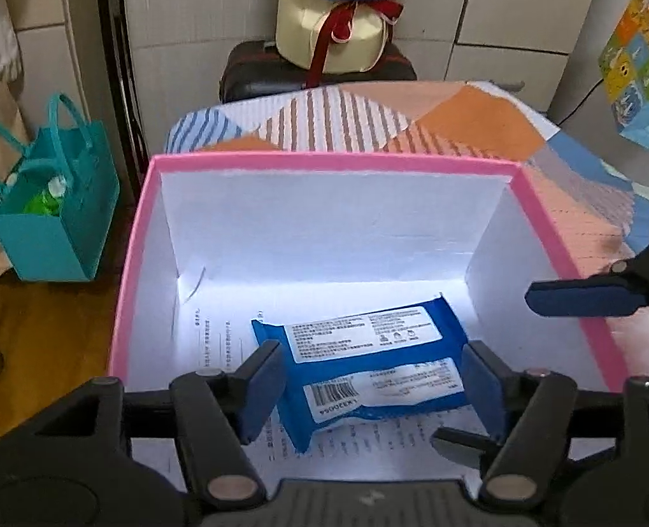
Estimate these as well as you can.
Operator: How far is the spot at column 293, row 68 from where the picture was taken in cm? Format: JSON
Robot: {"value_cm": 75.8}
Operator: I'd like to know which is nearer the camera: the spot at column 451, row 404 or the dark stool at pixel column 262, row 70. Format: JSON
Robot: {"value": "spot at column 451, row 404"}
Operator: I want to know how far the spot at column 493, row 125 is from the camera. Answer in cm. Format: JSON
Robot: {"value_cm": 45.8}
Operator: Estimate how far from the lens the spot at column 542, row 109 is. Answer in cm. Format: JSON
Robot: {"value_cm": 114.7}
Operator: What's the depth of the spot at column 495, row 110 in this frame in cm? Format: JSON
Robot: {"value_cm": 47.8}
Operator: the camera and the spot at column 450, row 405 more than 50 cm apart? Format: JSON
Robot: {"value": false}
